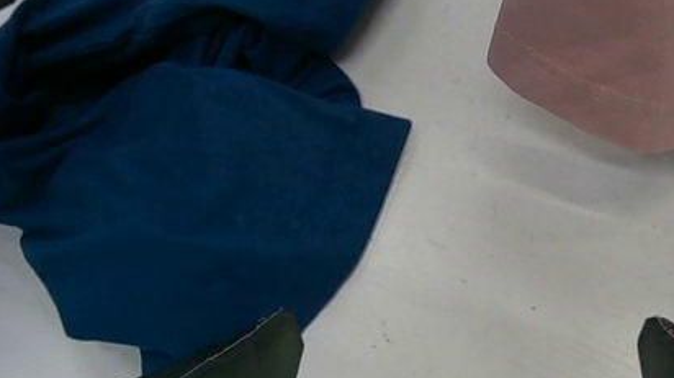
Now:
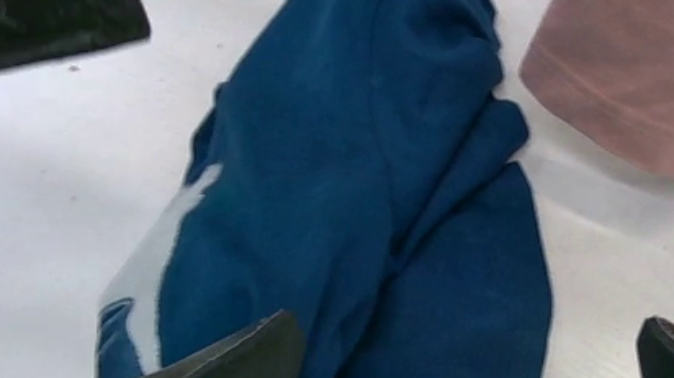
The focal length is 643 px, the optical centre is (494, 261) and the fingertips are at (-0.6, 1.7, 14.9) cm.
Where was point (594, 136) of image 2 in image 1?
[570, 119]
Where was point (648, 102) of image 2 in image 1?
[620, 77]
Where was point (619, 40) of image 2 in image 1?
[581, 15]
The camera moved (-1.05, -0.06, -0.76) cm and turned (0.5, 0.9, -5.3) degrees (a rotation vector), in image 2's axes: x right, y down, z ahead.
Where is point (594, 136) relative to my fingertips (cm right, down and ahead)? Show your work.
In image 1: (570, 119)
Lens distortion: small
Without the rotation = (570, 119) rotated by (-0.5, -0.9, 5.3) degrees = (572, 132)
Shift in x = 572 - 594 = -22 px
Pixels from centre = 572 - 494 = 78 px
Depth = (focal length * move right - pixels from centre * move ahead) / shift = (643 * (-1.05) - 78 * (-0.76)) / (-22) = (-675.15 - (-59.28)) / (-22) = -615.87 / (-22) = 28.0 cm
Right of the camera = (x - centre x) * depth / focal length = (594 - 494) * 28.0 / 643 = 4.4 cm
Down from the camera = (y - centre y) * depth / focal length = (136 - 261) * 28.0 / 643 = -5.4 cm
From the fingertips = (right, down, depth) - fingertips = (4.4, -5.4, 28.0) - (-0.6, 1.7, 14.9) = (5.0, -7.1, 13.1) cm
Between the fingers? no
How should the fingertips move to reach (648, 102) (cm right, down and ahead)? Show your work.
In image 1: (620, 77)
Lens distortion: small
Without the rotation = (620, 77) rotated by (-0.5, -0.9, 5.3) degrees = (625, 95)
Shift in x = 625 - 648 = -23 px
Pixels from centre = 625 - 494 = 131 px
Depth = (focal length * move right - pixels from centre * move ahead) / shift = (643 * (-1.05) - 131 * (-0.76)) / (-23) = (-675.15 - (-99.56)) / (-23) = -575.59 / (-23) = 25.0 cm
Right of the camera = (x - centre x) * depth / focal length = (648 - 494) * 25.0 / 643 = 6.0 cm
Down from the camera = (y - centre y) * depth / focal length = (102 - 261) * 25.0 / 643 = -6.2 cm
From the fingertips = (right, down, depth) - fingertips = (6.0, -6.2, 25.0) - (-0.6, 1.7, 14.9) = (6.6, -7.9, 10.1) cm
Between the fingers? no
